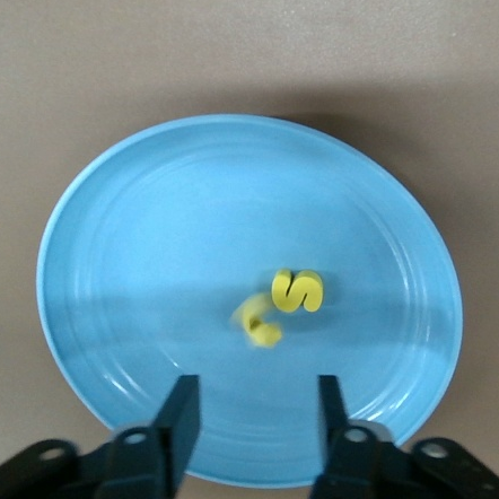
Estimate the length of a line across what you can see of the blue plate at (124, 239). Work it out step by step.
Real size ≈ 19.4 cm
Edges: (64, 194), (437, 405)
Apparent size = sqrt((437 - 64)^2 + (405 - 194)^2) = 429 px
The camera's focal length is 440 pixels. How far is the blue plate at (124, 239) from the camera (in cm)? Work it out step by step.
Depth = focal length * real size / apparent size = 440 * 19.4 / 429 = 19.9 cm
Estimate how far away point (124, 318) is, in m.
0.23
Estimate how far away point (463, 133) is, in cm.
18.6
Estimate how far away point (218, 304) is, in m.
0.22
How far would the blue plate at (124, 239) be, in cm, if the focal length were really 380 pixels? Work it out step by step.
Depth = focal length * real size / apparent size = 380 * 19.4 / 429 = 17.2 cm
